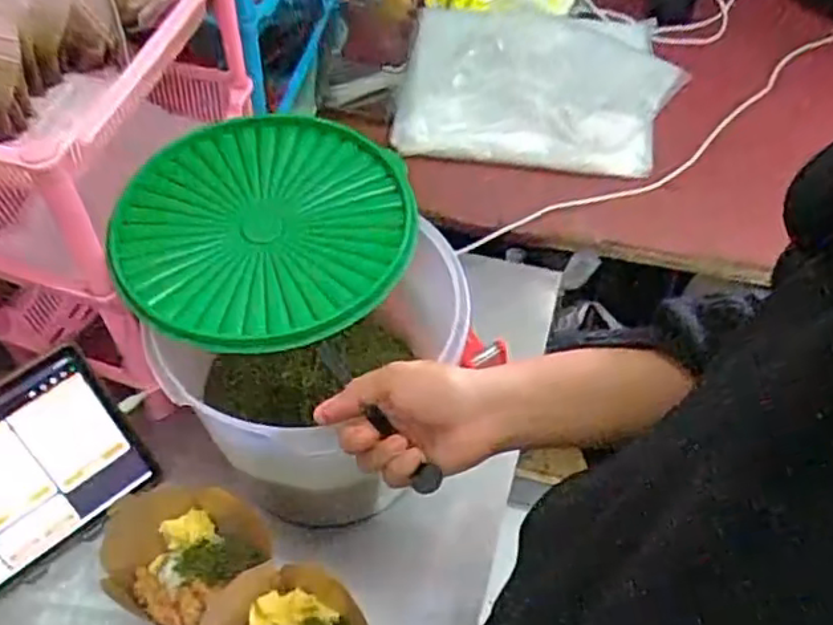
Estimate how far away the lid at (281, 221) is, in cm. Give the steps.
Endpoints: (106, 233), (418, 233)
Real size ≈ 25.5 cm
Size in pixels = 418 − 106 = 312 px
Focal length ≈ 740 px
Depth = focal length × real size ÷ size in pixels = 740 × 25.5 ÷ 312 = 60.5 cm
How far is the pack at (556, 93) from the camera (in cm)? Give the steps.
Endpoints: (405, 68), (675, 95)
Real size ≈ 35.4 cm
Size in pixels = √((675 − 405)² + (95 − 68)²) = 271 px
Depth = focal length × real size ÷ size in pixels = 740 × 35.4 ÷ 271 = 96.7 cm
